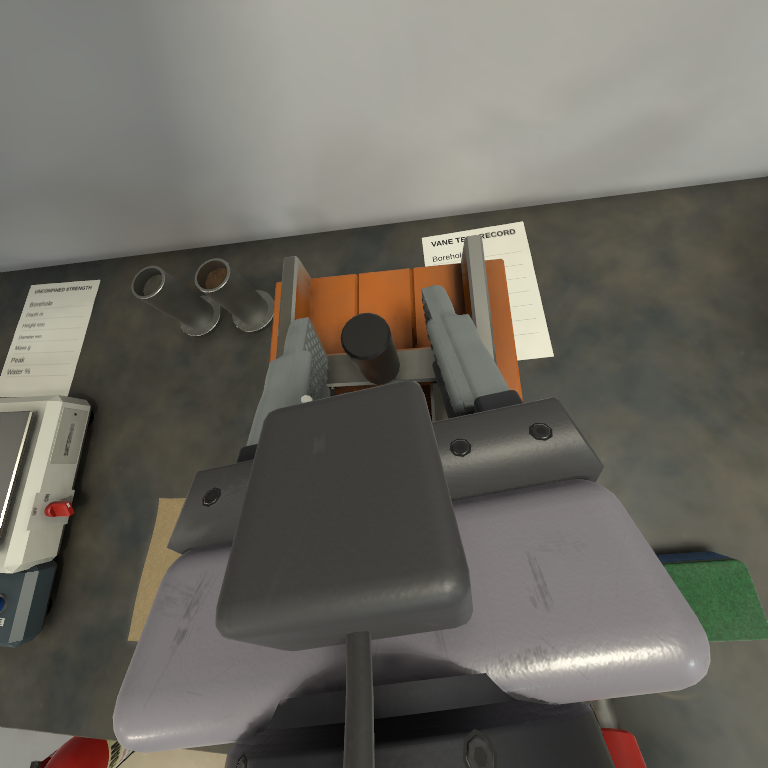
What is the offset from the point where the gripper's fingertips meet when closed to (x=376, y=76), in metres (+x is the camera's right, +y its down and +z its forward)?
(-0.001, -0.274, 0.146)

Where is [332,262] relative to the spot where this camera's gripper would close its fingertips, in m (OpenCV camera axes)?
(-0.074, -0.160, 0.321)

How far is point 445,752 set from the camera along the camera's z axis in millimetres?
35

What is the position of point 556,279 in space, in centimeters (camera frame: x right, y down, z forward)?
(23.6, -14.3, 41.7)

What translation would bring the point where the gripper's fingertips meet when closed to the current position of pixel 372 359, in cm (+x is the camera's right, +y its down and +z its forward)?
(0.2, 1.9, -2.7)

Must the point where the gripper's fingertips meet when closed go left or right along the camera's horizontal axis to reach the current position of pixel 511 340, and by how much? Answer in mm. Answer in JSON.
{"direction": "right", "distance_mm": 84}

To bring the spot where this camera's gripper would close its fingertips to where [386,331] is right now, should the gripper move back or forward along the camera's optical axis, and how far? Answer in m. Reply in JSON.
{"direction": "back", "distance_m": 0.027}

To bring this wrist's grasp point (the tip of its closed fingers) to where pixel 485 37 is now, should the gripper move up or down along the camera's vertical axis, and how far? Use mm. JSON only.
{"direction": "up", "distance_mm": 283}

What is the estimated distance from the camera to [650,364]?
0.372 meters

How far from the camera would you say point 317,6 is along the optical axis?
0.254m

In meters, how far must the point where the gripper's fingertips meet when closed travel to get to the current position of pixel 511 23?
0.328

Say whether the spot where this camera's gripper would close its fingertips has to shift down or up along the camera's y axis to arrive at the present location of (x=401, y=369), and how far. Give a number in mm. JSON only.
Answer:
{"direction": "down", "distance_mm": 21}

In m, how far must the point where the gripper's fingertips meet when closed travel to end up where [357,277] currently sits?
0.075

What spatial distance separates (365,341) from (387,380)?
0.130 ft

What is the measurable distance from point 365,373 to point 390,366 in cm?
1.3

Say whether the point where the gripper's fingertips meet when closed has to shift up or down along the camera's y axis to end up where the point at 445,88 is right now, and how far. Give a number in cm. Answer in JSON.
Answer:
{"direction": "up", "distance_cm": 27.3}

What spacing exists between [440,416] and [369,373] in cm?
4.5

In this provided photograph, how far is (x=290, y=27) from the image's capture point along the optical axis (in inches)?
10.49

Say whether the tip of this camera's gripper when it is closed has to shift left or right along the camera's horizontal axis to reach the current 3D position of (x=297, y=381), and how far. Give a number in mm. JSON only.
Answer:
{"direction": "left", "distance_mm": 26}

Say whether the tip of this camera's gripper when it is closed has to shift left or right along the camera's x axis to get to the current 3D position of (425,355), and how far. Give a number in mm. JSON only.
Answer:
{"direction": "right", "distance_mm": 30}
